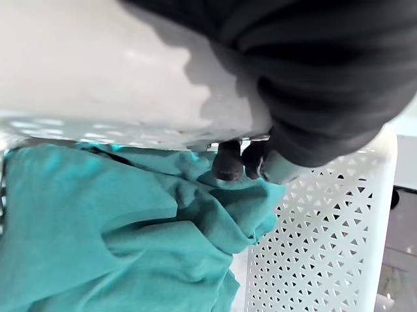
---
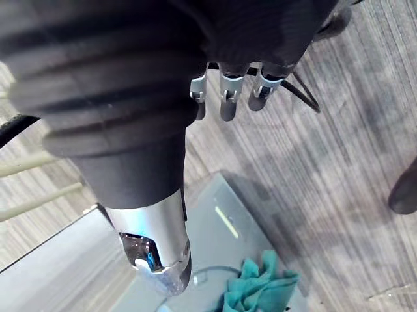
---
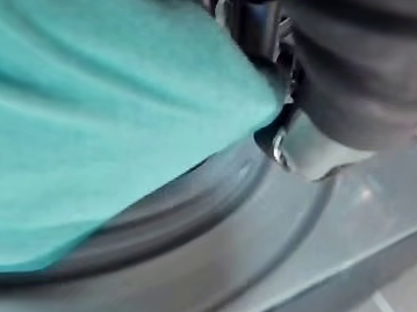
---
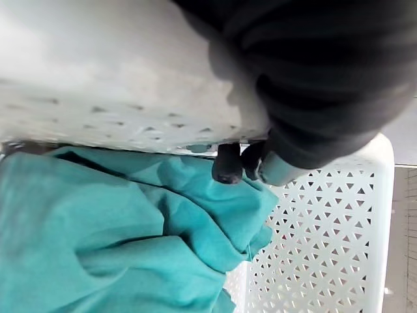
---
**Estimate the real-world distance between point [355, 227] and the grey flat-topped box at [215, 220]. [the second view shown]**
Approx. 377 mm.

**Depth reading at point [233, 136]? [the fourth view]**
Approx. 87 mm.

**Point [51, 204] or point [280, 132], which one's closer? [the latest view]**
Point [280, 132].

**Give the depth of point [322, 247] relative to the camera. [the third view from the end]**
Approx. 561 mm.

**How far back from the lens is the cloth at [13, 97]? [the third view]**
Approx. 61 mm.

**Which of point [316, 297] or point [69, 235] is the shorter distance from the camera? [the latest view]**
Point [69, 235].

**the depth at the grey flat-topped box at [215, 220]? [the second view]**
Approx. 442 mm.

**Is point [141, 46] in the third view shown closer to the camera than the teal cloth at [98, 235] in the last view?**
Yes.

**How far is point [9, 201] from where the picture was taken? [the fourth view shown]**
Approx. 92 mm.

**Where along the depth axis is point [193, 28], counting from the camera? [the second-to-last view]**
Approx. 65 mm.

